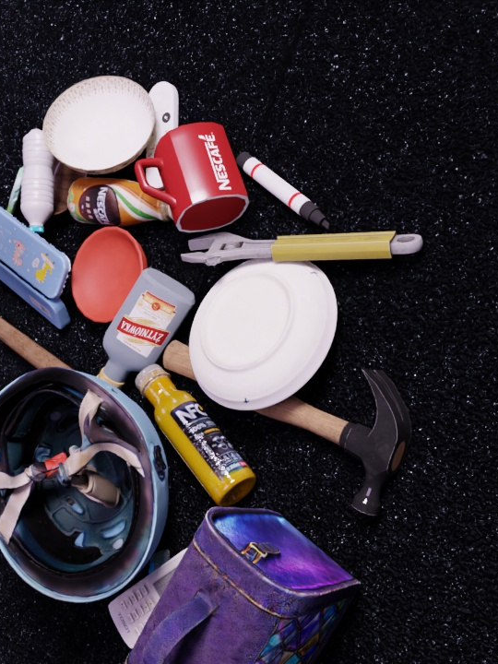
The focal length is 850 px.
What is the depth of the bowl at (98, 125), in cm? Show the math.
Opposite edges: (42, 125), (154, 125)
Real size across the line of sight: about 14.2 cm
Apparent size = 154 - 42 = 112 px
Distance from the camera = focal length * real size / apparent size = 850 * 14.2 / 112 = 107.8 cm
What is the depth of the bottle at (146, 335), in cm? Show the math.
Opposite edges: (173, 278), (108, 382)
Real size across the line of sight: about 14.8 cm
Apparent size = sqrt((173 - 108)^2 + (382 - 278)^2) = 123 px
Distance from the camera = focal length * real size / apparent size = 850 * 14.8 / 123 = 102.3 cm
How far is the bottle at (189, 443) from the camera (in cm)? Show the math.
Opposite edges: (143, 368), (244, 498)
Real size across the line of sight: about 18.8 cm
Apparent size = sqrt((244 - 143)^2 + (498 - 368)^2) = 165 px
Distance from the camera = focal length * real size / apparent size = 850 * 18.8 / 165 = 96.8 cm
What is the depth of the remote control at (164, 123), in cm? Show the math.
Opposite edges: (164, 81), (160, 188)
Real size across the line of sight: about 13.5 cm
Apparent size = sqrt((164 - 160)^2 + (188 - 81)^2) = 107 px
Distance from the camera = focal length * real size / apparent size = 850 * 13.5 / 107 = 107.2 cm
